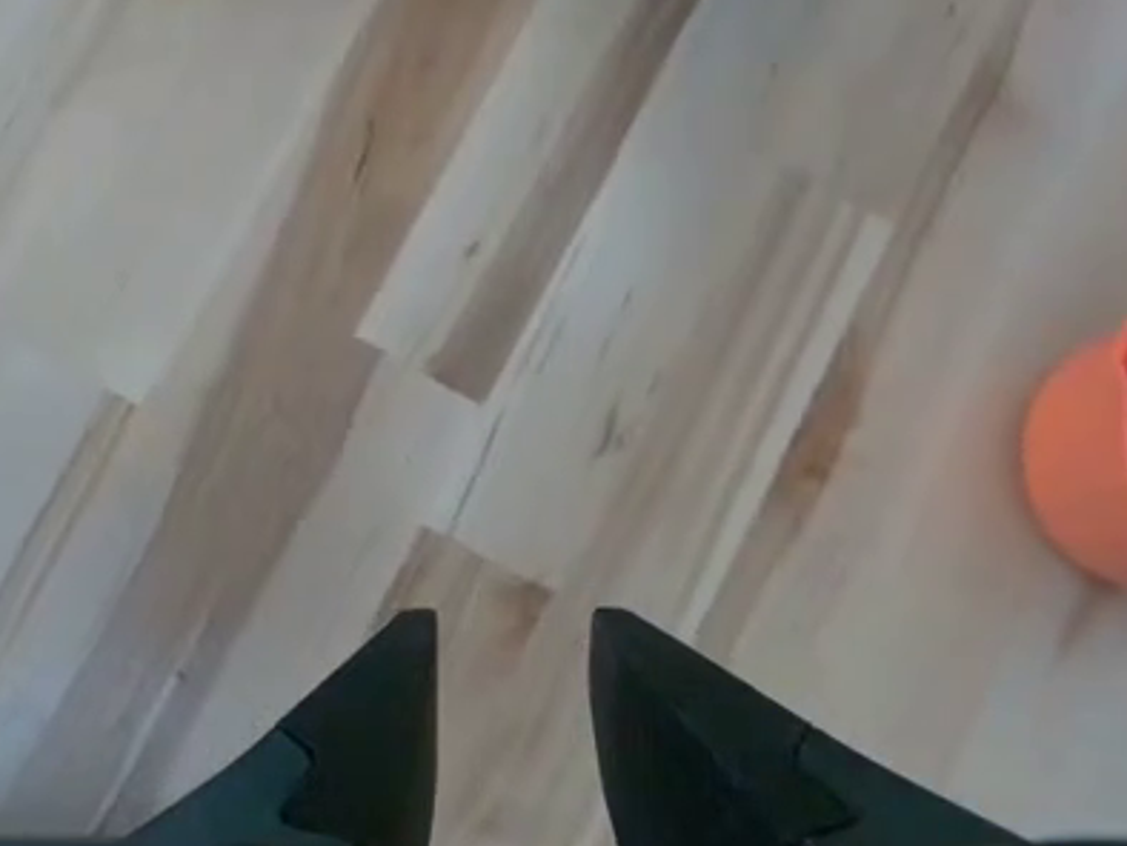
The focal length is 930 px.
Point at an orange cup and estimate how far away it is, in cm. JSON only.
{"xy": [1085, 487], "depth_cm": 25.6}
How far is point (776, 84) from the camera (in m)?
0.290
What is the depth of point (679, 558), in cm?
27.8
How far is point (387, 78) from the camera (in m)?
0.282
